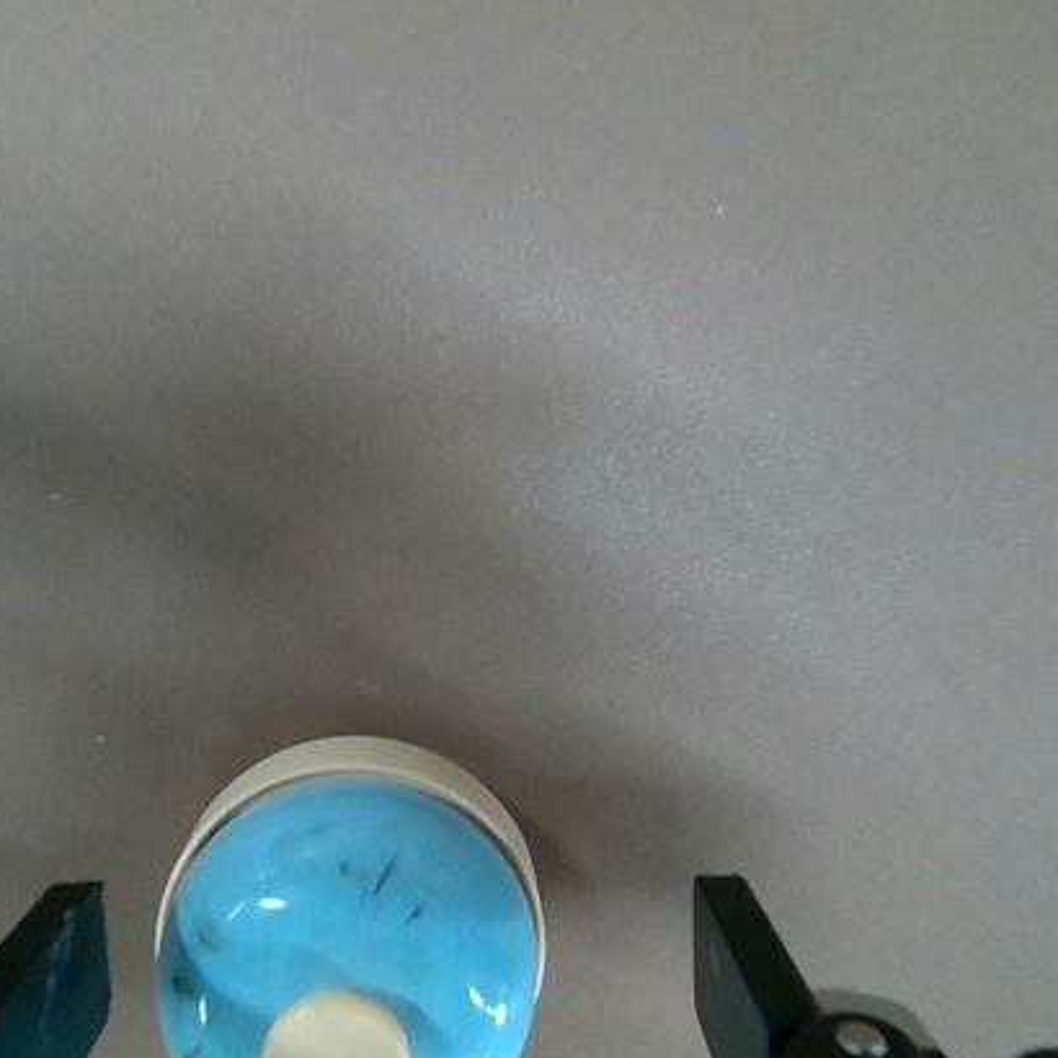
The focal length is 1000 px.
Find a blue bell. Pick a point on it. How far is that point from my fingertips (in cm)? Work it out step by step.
Where the fingertips would meet: at (399, 896), depth ~ 16.4 cm
Blue bell: at (352, 943), depth ~ 13.6 cm
Ahead = object depth - fingertip depth = 13.6 - 16.4 = -2.8 cm
Right of the fingertips ~ -0.5 cm
Down from the fingertips ~ -0.4 cm
Distance = sqrt(ahead**2 + right**2 + down**2) = sqrt((-2.8)**2 + (-0.5)**2 + (-0.4)**2) = 2.9 cm
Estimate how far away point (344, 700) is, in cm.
16.9
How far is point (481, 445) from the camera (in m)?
0.166
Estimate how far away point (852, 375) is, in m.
0.167
